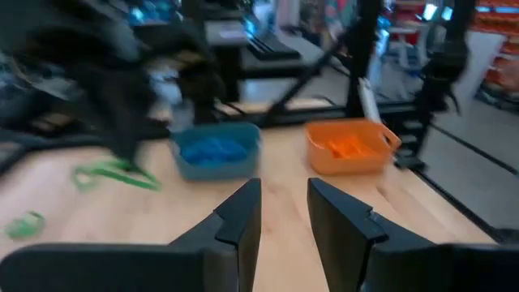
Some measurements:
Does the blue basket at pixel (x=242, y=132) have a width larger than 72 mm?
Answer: yes
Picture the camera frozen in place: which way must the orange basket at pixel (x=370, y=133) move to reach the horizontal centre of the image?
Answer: left
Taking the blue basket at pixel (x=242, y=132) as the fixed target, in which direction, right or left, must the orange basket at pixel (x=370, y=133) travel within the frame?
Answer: left
